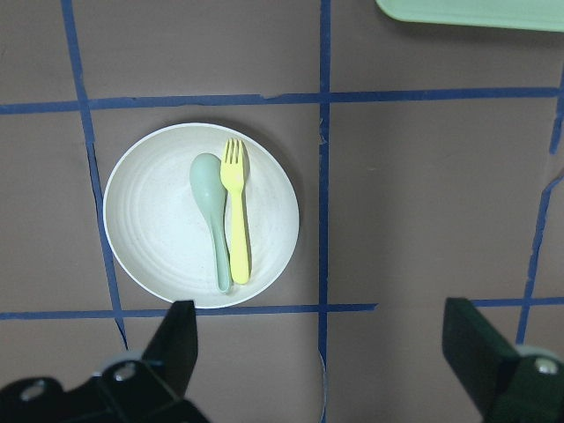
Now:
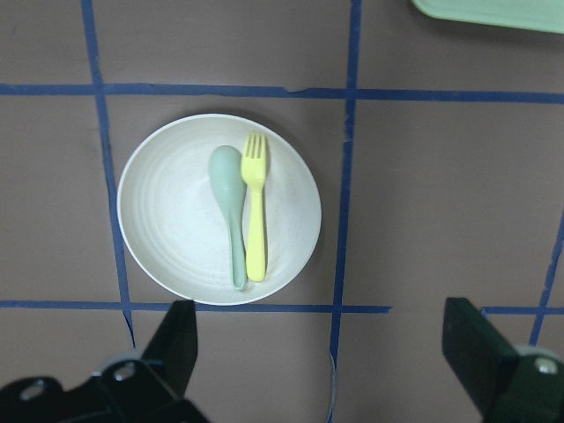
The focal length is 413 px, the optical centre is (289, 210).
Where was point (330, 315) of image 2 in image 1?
[316, 314]
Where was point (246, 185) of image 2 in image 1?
[226, 190]
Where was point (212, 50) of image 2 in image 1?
[188, 62]
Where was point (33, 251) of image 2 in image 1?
[26, 263]
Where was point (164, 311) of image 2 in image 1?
[155, 316]
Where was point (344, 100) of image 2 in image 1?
[317, 104]
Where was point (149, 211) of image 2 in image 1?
[135, 220]
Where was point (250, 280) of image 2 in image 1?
[235, 283]
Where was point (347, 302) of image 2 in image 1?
[332, 301]
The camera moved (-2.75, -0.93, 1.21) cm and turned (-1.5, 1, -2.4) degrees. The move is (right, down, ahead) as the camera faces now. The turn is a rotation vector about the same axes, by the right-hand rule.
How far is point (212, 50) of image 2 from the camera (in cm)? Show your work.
Match in image 1: (188, 62)
Lens distortion: small
With the camera's turn undone = (188, 62) rotated by (1.5, -1, 2.4) degrees = (186, 45)
Shift in x = 186 - 212 = -26 px
Pixels from centre = 186 - 289 = -103 px
Depth = (focal length * move right - pixels from centre * move ahead) / shift = (413 * (-2.75) - (-103) * 1.21) / (-26) = (-1135.75 - (-124.63)) / (-26) = -1011.12 / (-26) = 38.9 cm
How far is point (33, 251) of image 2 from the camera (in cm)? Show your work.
Match in image 1: (26, 263)
Lens distortion: small
With the camera's turn undone = (26, 263) rotated by (1.5, -1, 2.4) degrees = (15, 241)
Shift in x = 15 - 33 = -18 px
Pixels from centre = 15 - 289 = -274 px
Depth = (focal length * move right - pixels from centre * move ahead) / shift = (413 * (-2.75) - (-274) * 1.21) / (-18) = (-1135.75 - (-331.54)) / (-18) = -804.21 / (-18) = 44.7 cm
